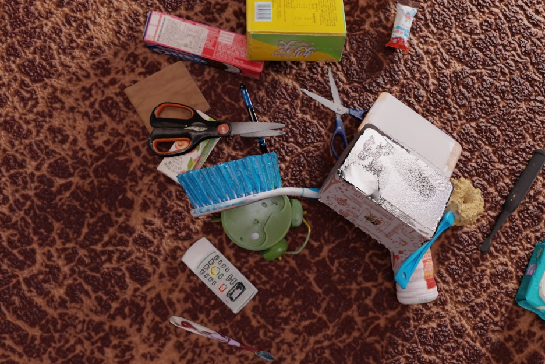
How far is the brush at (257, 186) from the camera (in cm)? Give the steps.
Edges: (190, 211), (319, 190)
Actual size across the view ~ 20.7 cm
Size in the image = sqrt((319 - 190)**2 + (211 - 190)**2) = 131 px
Focal length ~ 530 px
Depth = focal length * actual size / size in the image = 530 * 20.7 / 131 = 83.7 cm
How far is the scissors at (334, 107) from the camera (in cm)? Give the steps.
Edges: (302, 88), (346, 146)
Actual size across the view ~ 12.9 cm
Size in the image = sqrt((346 - 302)**2 + (146 - 88)**2) = 73 px
Depth = focal length * actual size / size in the image = 530 * 12.9 / 73 = 93.7 cm
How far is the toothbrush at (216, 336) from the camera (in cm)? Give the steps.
Edges: (169, 318), (274, 359)
Actual size across the view ~ 18.7 cm
Size in the image = sqrt((274 - 169)**2 + (359 - 318)**2) = 113 px
Depth = focal length * actual size / size in the image = 530 * 18.7 / 113 = 87.7 cm
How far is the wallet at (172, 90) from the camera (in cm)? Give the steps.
Edges: (137, 114), (196, 83)
Actual size across the view ~ 11.4 cm
Size in the image = sqrt((196 - 137)**2 + (114 - 83)**2) = 67 px
Depth = focal length * actual size / size in the image = 530 * 11.4 / 67 = 90.2 cm
